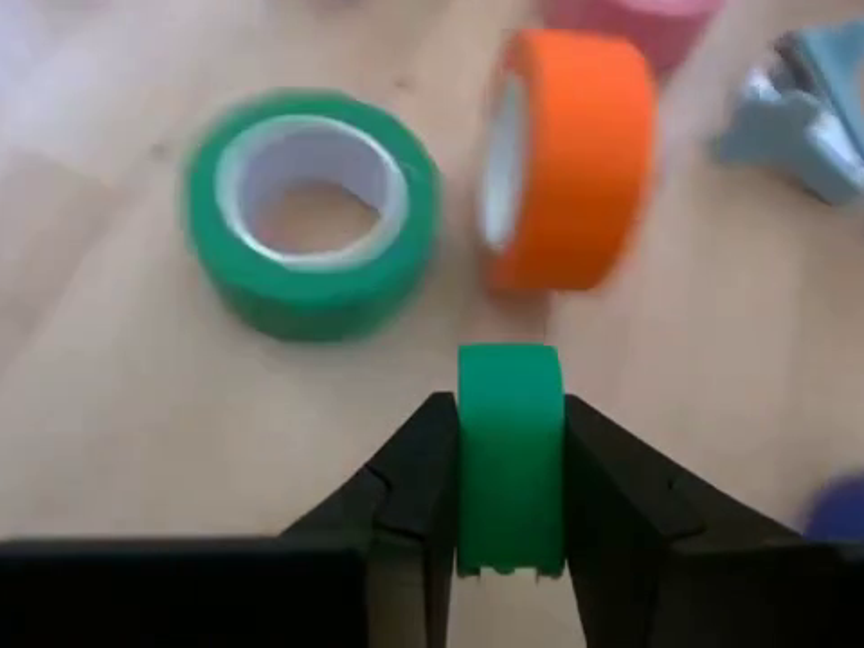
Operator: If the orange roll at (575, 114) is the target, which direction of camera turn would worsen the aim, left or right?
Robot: left
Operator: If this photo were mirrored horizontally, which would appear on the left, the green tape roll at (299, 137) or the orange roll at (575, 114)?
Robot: the orange roll
